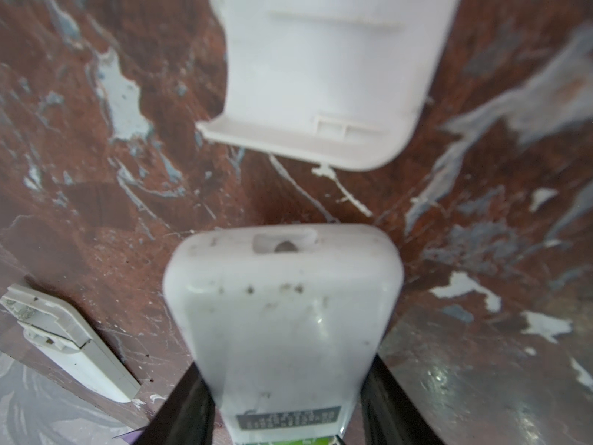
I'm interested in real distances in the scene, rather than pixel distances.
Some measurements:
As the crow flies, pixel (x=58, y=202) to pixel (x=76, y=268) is 0.047 m.
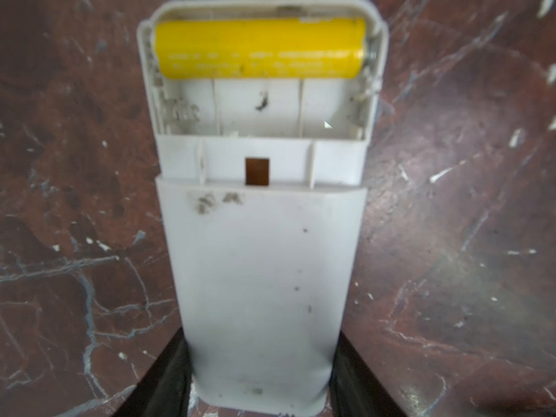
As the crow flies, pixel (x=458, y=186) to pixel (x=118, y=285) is 0.125 m.
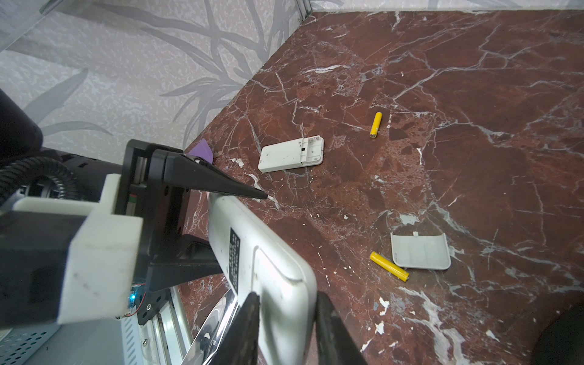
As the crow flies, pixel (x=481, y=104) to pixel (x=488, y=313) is 0.251 m.
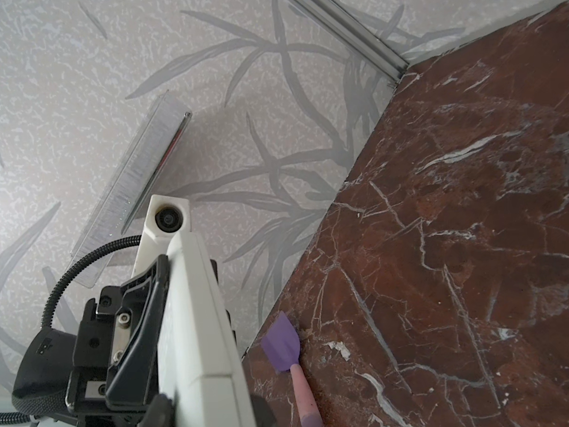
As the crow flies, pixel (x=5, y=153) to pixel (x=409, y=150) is 0.719 m.
